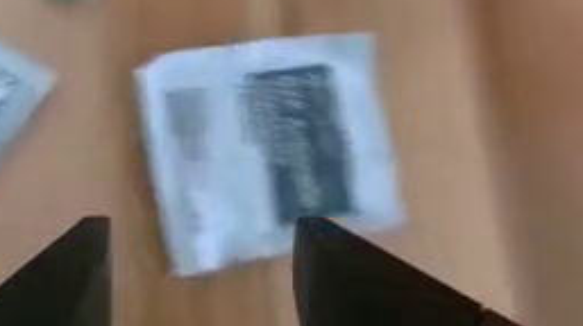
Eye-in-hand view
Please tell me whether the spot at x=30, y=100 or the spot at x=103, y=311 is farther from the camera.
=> The spot at x=30, y=100
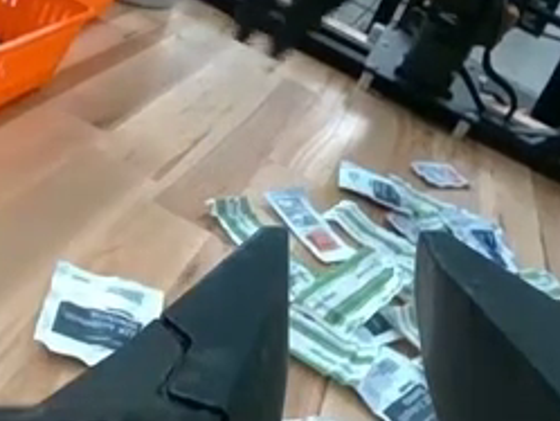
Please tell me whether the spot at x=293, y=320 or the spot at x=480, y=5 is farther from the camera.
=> The spot at x=480, y=5
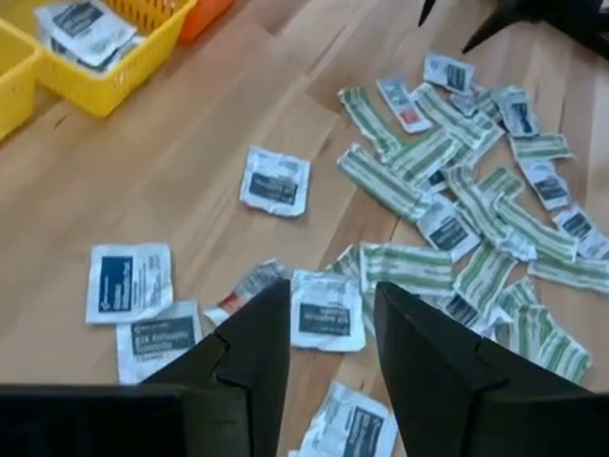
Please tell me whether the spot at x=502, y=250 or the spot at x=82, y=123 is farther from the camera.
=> The spot at x=502, y=250
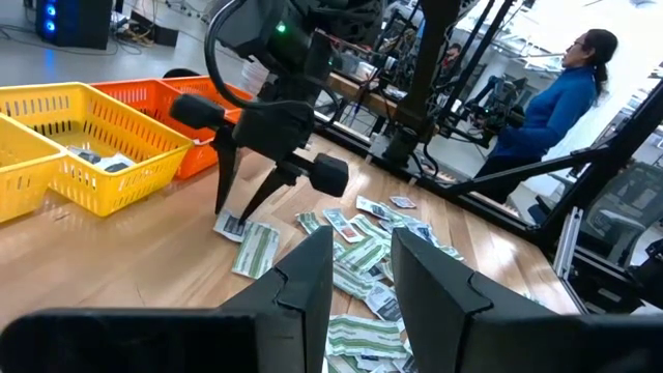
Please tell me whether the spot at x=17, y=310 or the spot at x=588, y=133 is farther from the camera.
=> The spot at x=588, y=133
